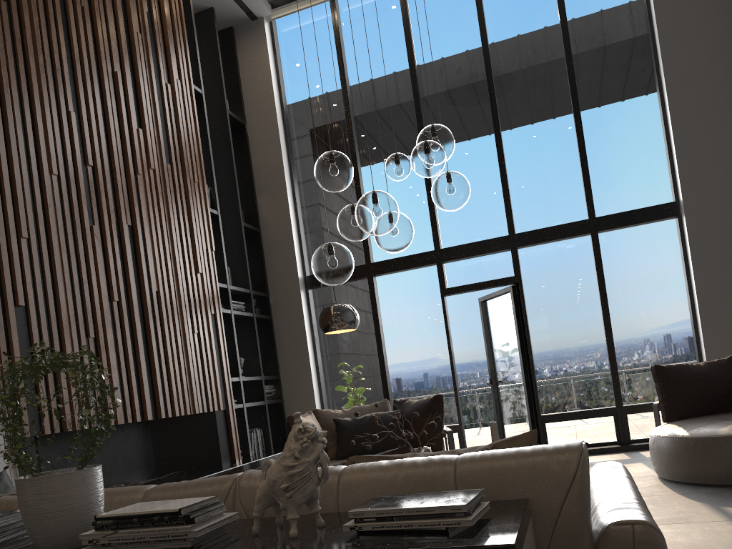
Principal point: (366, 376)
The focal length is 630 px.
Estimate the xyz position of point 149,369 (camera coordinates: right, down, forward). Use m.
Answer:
(-1.78, -0.06, 5.16)

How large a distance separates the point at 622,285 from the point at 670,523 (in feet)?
12.3

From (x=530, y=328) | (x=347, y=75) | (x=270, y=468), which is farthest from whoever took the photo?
(x=347, y=75)

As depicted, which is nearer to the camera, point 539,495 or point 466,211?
point 539,495

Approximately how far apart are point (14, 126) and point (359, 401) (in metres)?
4.66

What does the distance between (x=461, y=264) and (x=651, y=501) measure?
12.6 ft

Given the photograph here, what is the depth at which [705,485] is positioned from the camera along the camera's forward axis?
14.7ft

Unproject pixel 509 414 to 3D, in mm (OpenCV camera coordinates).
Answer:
(1743, 469, 7609)

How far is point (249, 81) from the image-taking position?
781cm

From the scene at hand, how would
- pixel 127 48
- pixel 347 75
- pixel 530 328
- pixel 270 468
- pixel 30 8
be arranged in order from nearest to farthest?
1. pixel 270 468
2. pixel 30 8
3. pixel 127 48
4. pixel 530 328
5. pixel 347 75

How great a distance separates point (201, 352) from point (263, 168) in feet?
9.92

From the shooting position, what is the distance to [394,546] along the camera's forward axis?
1.23 metres

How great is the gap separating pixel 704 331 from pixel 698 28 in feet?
9.90

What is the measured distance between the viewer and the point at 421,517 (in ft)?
4.34

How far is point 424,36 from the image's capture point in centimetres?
738

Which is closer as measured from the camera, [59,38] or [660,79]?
[59,38]

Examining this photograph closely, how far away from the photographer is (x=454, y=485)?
1600mm

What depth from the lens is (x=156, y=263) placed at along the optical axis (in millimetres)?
5397

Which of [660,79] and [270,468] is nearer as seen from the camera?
[270,468]

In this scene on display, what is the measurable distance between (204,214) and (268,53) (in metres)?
2.81

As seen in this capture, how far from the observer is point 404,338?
7542 millimetres

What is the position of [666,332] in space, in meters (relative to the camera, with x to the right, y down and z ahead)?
(3.19, -0.47, 6.65)

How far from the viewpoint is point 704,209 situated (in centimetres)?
627
